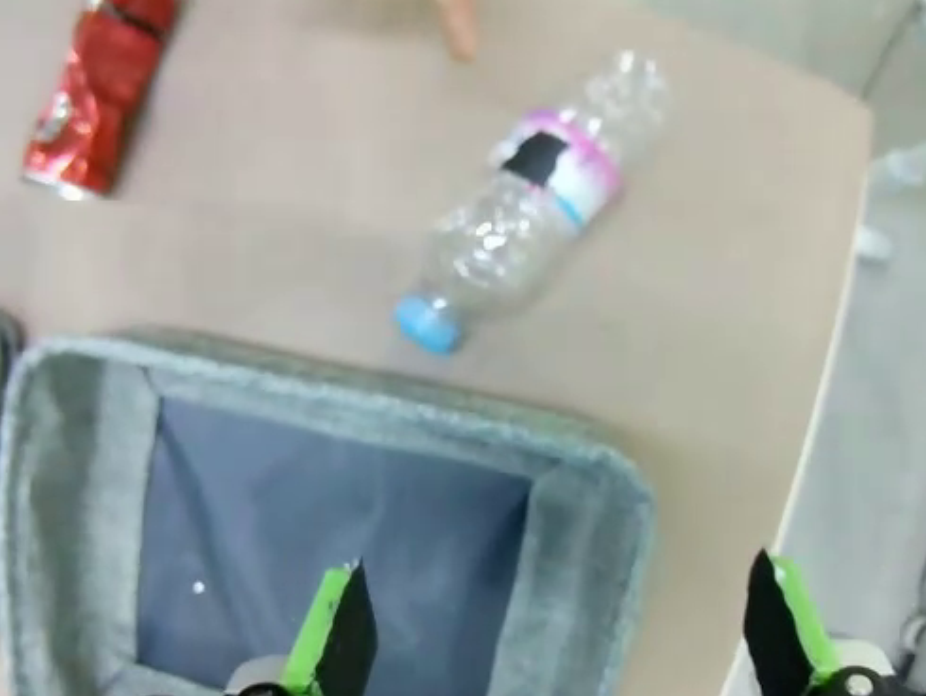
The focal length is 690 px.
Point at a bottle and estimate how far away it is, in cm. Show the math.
Position in the image: (526, 212)
Edges: (494, 169), (579, 238)
Span in pixels = √((579 - 494)² + (238 - 169)²) = 109 px
Real span ≈ 5.1 cm
Distance from the camera = focal length · real span / span in pixels = 690 · 5.1 / 109 = 32.3 cm
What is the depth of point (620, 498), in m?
0.313
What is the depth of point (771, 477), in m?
0.363
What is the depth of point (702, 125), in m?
0.348
